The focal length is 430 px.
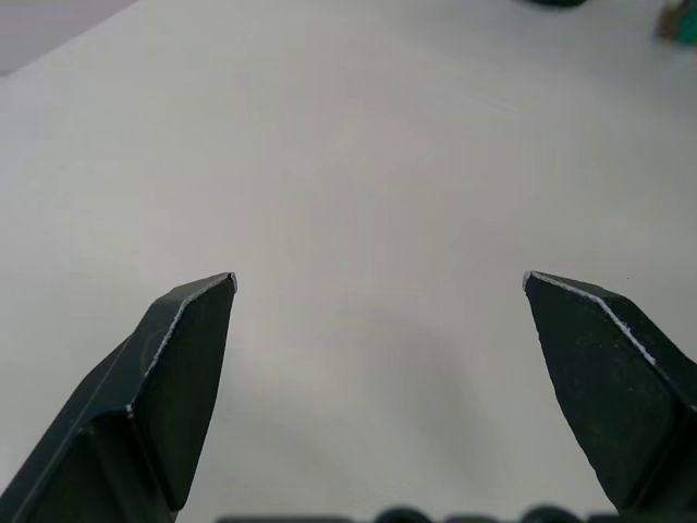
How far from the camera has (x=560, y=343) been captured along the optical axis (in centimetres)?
8.4

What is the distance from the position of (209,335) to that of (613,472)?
7.4 centimetres

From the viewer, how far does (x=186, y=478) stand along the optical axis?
6.9cm

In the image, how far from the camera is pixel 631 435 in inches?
2.57

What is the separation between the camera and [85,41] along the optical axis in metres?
0.28

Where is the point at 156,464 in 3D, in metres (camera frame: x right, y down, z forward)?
(-0.028, 0.030, 0.061)

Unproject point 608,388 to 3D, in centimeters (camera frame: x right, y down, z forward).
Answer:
(4.3, 2.1, 7.0)

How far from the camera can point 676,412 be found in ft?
0.19

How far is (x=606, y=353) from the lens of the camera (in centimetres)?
7.0

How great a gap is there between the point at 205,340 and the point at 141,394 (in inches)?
0.83

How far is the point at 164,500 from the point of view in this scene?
6.5cm

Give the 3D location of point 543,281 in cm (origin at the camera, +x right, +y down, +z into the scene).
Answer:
(4.1, 0.5, 9.1)

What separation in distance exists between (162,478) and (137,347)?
0.02 meters

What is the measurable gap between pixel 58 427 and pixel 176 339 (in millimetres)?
19

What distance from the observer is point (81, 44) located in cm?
27.8

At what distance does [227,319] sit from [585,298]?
71 mm

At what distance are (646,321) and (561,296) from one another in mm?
17

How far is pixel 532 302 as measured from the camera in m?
0.10
